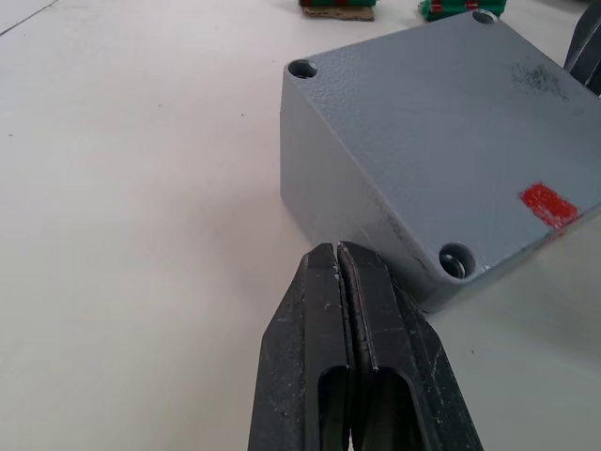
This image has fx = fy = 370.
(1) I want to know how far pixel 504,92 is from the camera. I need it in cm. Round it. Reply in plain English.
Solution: That's 10 cm.
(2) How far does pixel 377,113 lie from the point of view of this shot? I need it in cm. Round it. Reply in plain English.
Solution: Maybe 9 cm.
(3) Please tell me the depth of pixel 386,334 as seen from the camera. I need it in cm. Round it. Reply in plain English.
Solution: Roughly 6 cm.
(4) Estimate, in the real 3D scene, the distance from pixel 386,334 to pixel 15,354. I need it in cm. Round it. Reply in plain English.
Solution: About 12 cm, straight-line.
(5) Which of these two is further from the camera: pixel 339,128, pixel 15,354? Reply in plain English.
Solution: My answer is pixel 15,354.
